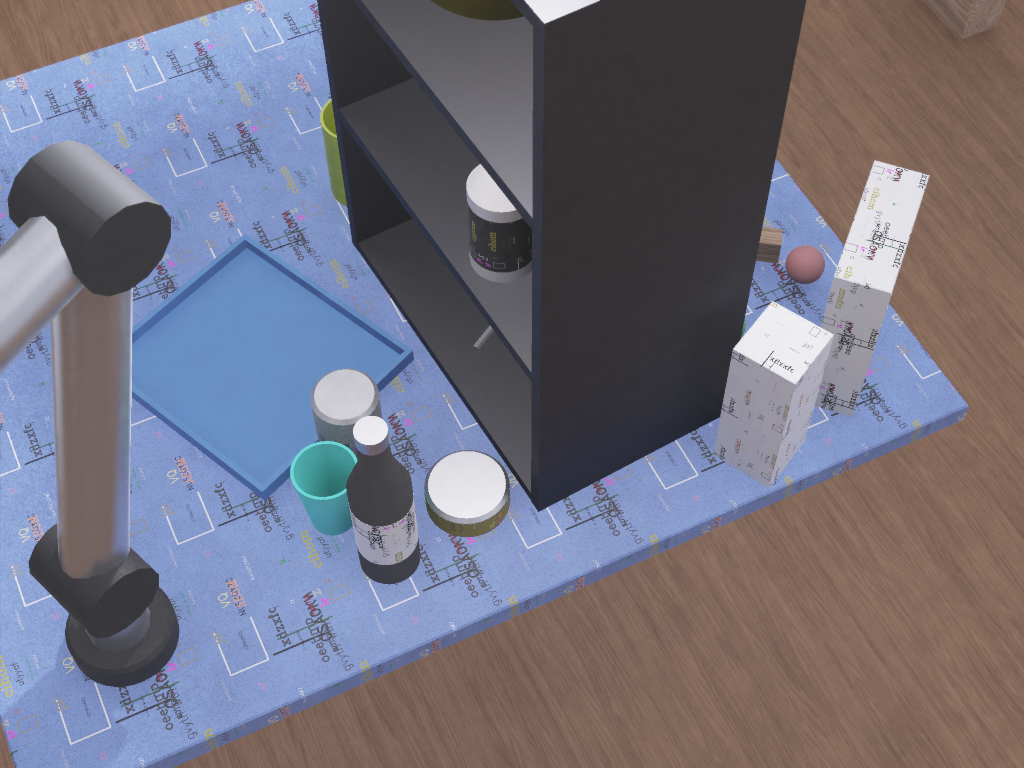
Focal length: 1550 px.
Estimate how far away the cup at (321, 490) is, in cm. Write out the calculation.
True span ≈ 9.1 cm
Edges: (319, 531), (324, 441)
Apparent span = √((324 - 319)² + (531 - 441)²) = 90 px
Depth = focal length × true span / apparent span = 1550 × 9.1 / 90 = 156.7 cm
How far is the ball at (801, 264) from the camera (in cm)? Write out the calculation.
True span ≈ 4.2 cm
Edges: (785, 264), (824, 264)
Apparent span = 824 - 785 = 39 px
Depth = focal length × true span / apparent span = 1550 × 4.2 / 39 = 166.9 cm
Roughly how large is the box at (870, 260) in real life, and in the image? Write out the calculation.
True span ≈ 25.9 cm
Edges: (824, 407), (900, 167)
Apparent span = √((900 - 824)² + (407 - 167)²) = 252 px
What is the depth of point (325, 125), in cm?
172.5
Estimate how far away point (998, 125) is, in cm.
277.2
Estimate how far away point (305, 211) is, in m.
1.777
